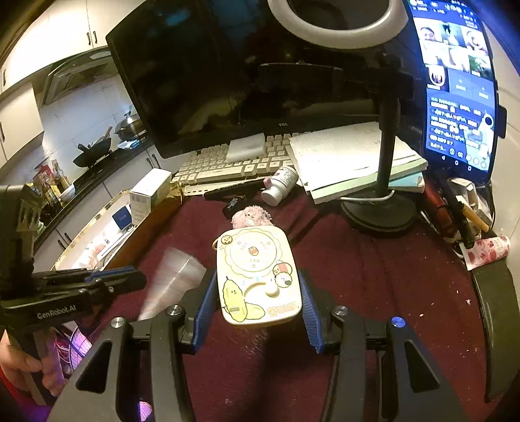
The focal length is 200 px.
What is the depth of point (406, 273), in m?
0.154
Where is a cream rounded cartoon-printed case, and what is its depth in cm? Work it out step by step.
Position in the image: (256, 272)
Edges: (217, 280), (297, 270)
Size in pixels = sqrt((297 - 217)^2 + (280 - 270)^2) = 81 px
True size ≈ 4.5 cm
Distance = focal length * true size / size in pixels = 200 * 4.5 / 81 = 11.1 cm
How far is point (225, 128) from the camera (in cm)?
42.0
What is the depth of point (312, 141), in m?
0.321
